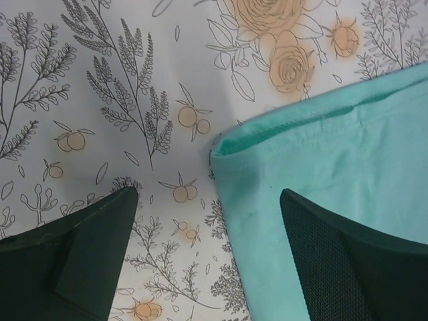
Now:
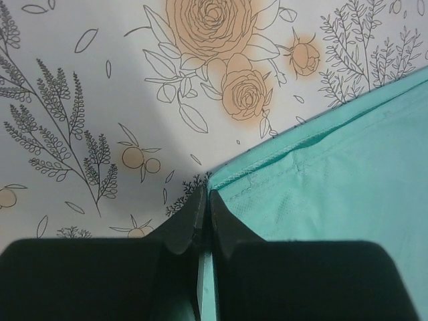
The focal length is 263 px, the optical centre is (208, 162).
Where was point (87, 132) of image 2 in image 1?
[152, 88]
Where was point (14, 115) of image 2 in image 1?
[95, 66]
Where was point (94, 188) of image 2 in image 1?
[151, 141]
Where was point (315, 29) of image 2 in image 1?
[356, 14]
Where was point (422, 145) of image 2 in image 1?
out of view
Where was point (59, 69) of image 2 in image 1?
[138, 29]
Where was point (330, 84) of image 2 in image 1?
[366, 67]
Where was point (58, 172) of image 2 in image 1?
[123, 122]
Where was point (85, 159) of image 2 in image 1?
[147, 113]
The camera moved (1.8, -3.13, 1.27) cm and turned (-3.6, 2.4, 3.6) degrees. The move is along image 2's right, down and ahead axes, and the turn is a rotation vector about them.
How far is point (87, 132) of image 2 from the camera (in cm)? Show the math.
Same point in image 1: (152, 88)
Lens distortion: small
Corrected for the turn = (152, 88) rotated by (3.6, -2.4, -3.6) degrees = (134, 73)
Parallax in y = 73 − 132 = -59 px
Pixels from centre = 73 − 162 = -89 px
Depth = (focal length × move down − pixels from centre × move ahead) / parallax = (263 × (-3.13) − (-89) × 1.27) / (-59) = (-823.19 − (-113.03)) / (-59) = -710.16 / (-59) = 12.0 cm
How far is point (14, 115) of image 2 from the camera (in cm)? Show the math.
Same point in image 1: (95, 66)
Lens distortion: small
Corrected for the turn = (95, 66) rotated by (3.6, -2.4, -3.6) degrees = (72, 53)
Parallax in y = 53 − 115 = -62 px
Pixels from centre = 53 − 162 = -109 px
Depth = (focal length × move down − pixels from centre × move ahead) / parallax = (263 × (-3.13) − (-109) × 1.27) / (-62) = (-823.19 − (-138.43)) / (-62) = -684.76 / (-62) = 11.0 cm
